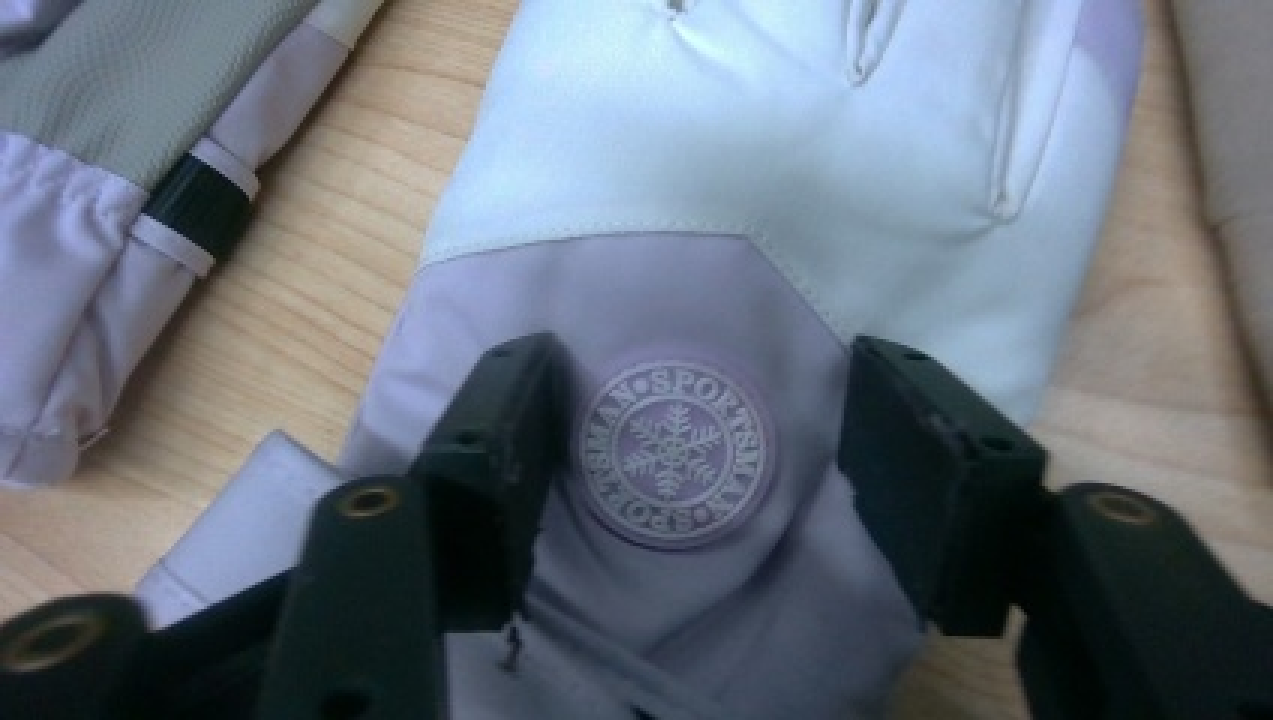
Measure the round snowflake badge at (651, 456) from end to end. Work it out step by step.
Actual span ~ 2.7 cm
Edge pixels: (577, 456), (767, 456)
Apparent span = 767 - 577 = 190 px
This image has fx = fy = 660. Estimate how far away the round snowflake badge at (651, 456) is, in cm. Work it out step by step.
Distance = focal length * actual span / apparent span = 660 * 2.7 / 190 = 9.4 cm
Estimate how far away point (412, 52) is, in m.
0.17
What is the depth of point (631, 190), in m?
0.09
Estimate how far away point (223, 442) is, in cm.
13.9
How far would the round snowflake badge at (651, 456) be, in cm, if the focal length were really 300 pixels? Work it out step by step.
Distance = focal length * actual span / apparent span = 300 * 2.7 / 190 = 4.3 cm
